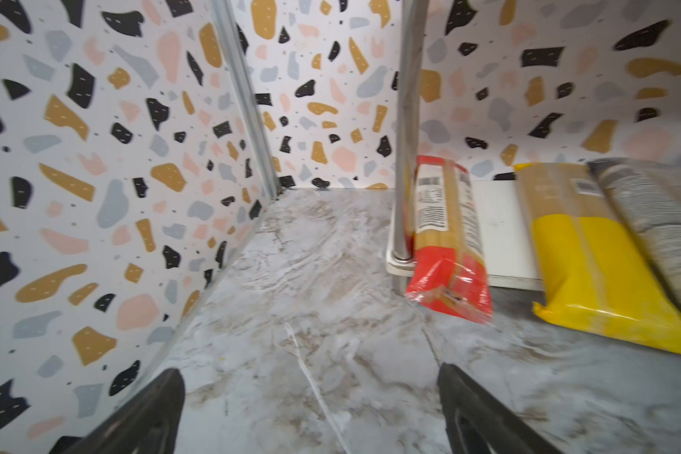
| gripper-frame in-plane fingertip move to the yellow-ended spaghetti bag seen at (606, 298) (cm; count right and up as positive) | (24.5, -4.7) |
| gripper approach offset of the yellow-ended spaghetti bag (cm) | 10.3 |
